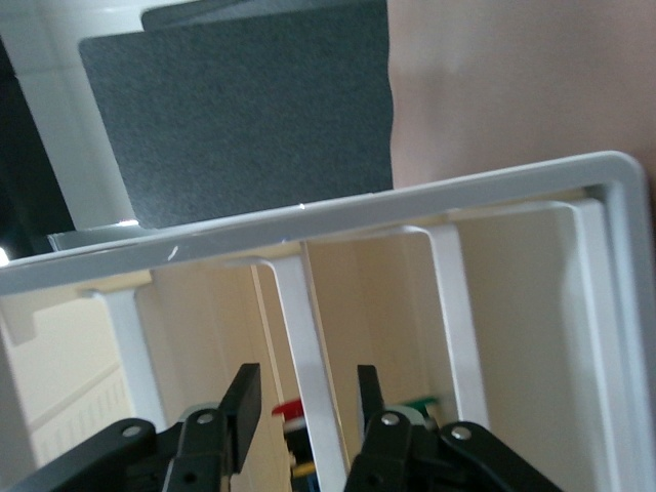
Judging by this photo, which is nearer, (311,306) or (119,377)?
(311,306)

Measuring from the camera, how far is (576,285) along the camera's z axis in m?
0.188

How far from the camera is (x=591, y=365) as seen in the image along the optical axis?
0.189 metres

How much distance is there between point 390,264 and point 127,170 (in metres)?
2.640

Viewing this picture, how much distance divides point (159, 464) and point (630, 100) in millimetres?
225

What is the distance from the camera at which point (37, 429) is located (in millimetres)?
177

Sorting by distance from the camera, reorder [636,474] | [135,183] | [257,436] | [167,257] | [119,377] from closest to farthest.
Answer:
[167,257]
[636,474]
[119,377]
[257,436]
[135,183]

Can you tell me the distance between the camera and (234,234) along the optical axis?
0.154m

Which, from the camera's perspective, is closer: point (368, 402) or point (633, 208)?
point (368, 402)

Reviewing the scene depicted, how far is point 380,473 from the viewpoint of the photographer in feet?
0.284

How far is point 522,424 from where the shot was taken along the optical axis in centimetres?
25.7

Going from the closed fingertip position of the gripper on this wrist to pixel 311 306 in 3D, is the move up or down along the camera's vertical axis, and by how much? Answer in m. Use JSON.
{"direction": "up", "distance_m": 0.038}

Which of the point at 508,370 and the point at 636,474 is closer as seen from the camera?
the point at 636,474

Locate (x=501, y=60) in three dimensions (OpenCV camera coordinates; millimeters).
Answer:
(114, -127, 264)

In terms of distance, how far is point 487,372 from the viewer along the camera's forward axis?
254 millimetres

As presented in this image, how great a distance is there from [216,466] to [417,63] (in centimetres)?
43.1

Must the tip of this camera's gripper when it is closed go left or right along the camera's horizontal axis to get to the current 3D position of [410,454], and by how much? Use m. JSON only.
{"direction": "right", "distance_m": 0.031}

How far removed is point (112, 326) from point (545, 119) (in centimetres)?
24.8

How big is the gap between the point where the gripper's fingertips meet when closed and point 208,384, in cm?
7.3

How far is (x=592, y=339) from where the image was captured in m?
0.184

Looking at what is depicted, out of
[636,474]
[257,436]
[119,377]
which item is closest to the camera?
[636,474]

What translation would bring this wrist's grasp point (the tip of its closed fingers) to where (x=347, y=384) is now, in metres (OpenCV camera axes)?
(0.021, 0.024, 0.090)

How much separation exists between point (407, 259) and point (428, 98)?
258 mm

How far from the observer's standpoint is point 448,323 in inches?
6.77

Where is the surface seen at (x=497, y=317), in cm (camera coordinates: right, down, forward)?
(10.6, 4.2, 25.1)

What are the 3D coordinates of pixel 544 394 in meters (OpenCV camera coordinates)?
(0.128, 0.086, 0.235)
